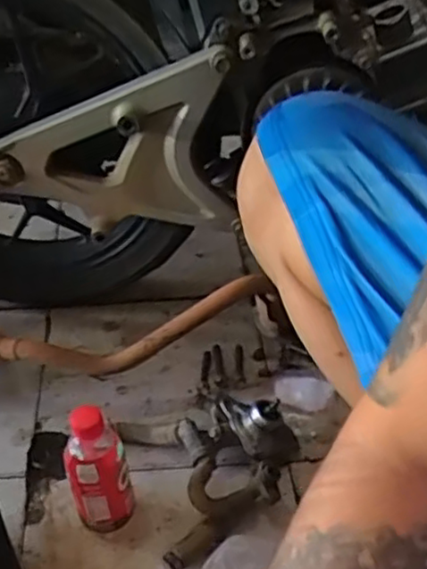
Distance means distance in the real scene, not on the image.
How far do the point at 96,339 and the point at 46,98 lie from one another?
335mm

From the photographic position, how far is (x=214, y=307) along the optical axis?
0.76 m

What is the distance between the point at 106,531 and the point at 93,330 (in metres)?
0.34

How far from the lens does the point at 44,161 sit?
31.08 inches

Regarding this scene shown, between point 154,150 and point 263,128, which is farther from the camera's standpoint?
point 154,150

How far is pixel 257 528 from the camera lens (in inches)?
27.89

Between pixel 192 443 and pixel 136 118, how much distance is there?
358 millimetres

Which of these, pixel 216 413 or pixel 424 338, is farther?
pixel 216 413

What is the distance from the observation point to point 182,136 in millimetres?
749

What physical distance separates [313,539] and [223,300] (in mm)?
444

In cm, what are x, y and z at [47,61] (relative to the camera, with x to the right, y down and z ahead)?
(-20.4, -27.2, 83.1)

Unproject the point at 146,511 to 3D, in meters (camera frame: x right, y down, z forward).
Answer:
(-0.072, 0.249, 0.712)

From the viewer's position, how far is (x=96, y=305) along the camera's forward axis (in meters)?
0.99

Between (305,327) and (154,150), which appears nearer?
(305,327)

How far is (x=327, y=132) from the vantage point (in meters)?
0.46

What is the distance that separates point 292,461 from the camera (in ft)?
2.54

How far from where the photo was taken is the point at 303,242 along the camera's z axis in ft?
1.46

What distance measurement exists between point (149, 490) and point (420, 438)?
18.91 inches

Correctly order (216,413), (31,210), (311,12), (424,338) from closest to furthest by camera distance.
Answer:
(424,338) < (311,12) < (216,413) < (31,210)

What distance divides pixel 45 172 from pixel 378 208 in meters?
0.48

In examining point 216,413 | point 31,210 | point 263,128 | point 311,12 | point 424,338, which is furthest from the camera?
point 31,210

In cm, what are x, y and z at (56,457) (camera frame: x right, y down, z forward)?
(-18.7, 20.8, 77.7)

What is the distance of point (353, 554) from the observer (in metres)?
0.33
